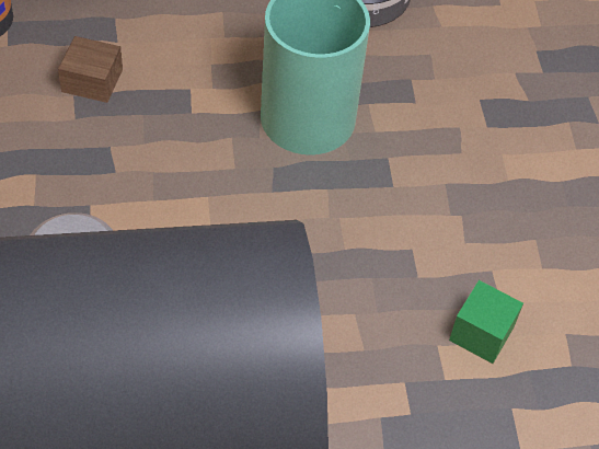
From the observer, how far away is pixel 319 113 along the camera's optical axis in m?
0.844

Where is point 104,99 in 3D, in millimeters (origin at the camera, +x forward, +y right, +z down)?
(896, -145, -93)

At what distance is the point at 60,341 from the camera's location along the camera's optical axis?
38.7 cm

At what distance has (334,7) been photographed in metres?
0.848

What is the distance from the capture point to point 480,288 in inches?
30.98

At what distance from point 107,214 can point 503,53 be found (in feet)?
1.111

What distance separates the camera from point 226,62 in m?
0.929

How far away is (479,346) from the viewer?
0.786 meters

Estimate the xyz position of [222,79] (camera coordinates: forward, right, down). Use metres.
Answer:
(0.919, -0.059, -0.111)

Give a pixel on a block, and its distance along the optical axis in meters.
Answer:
(90, 69), 0.881 meters

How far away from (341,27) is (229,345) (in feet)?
1.656

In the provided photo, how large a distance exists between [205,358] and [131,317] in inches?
1.08

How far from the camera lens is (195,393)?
389mm

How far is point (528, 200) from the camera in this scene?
86.9 cm
